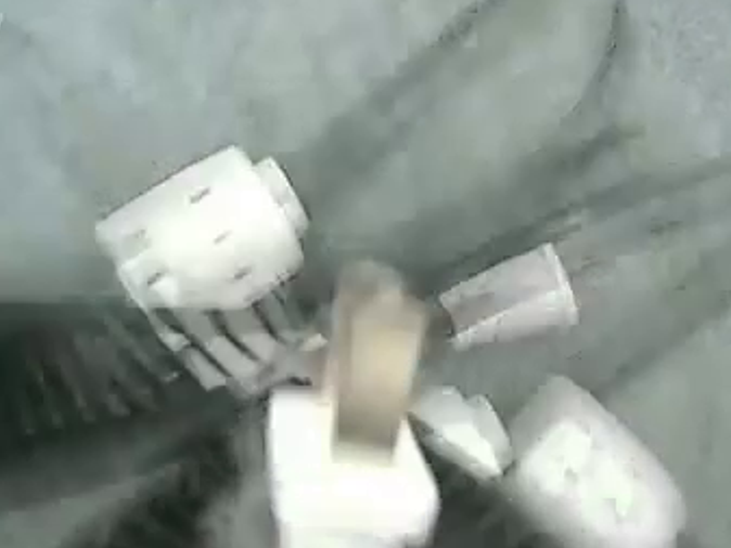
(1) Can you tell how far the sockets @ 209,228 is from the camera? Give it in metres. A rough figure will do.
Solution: 0.28
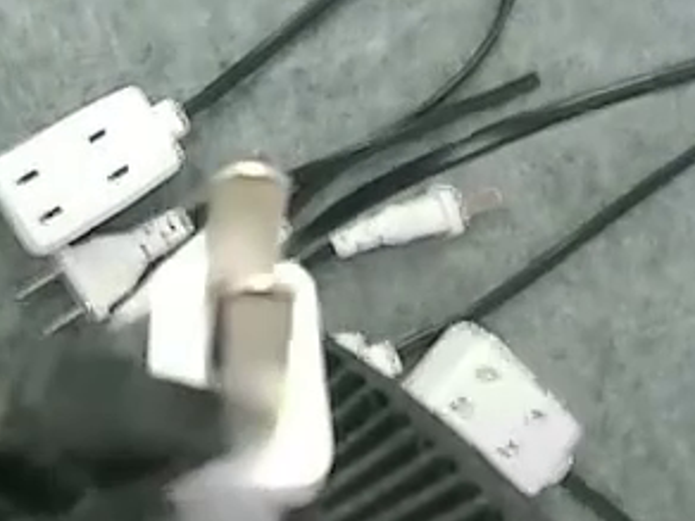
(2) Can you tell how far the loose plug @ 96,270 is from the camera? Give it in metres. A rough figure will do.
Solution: 0.30
